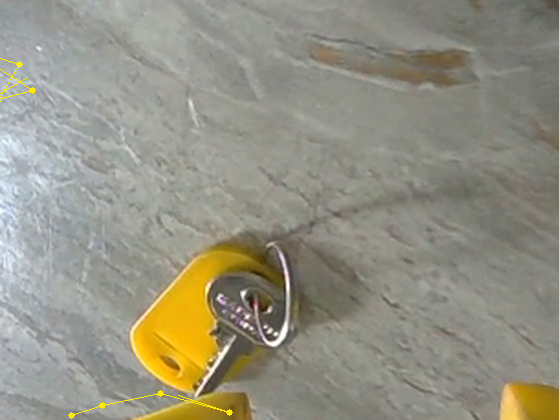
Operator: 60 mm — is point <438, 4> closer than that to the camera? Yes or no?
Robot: no
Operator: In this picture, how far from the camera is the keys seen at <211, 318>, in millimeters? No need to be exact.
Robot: approximately 143 mm
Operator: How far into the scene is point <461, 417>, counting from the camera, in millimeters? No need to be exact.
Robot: approximately 135 mm
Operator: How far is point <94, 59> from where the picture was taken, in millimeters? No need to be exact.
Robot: approximately 121 mm
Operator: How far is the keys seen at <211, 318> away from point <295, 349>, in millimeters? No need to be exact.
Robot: approximately 17 mm
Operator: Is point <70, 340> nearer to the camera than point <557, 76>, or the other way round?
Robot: point <557, 76>
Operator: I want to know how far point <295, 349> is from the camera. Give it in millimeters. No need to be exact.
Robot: approximately 143 mm
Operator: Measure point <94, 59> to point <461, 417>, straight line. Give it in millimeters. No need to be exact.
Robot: approximately 92 mm
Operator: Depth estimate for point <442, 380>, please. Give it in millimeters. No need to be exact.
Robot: approximately 132 mm
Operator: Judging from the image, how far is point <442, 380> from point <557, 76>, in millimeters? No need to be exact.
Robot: approximately 65 mm
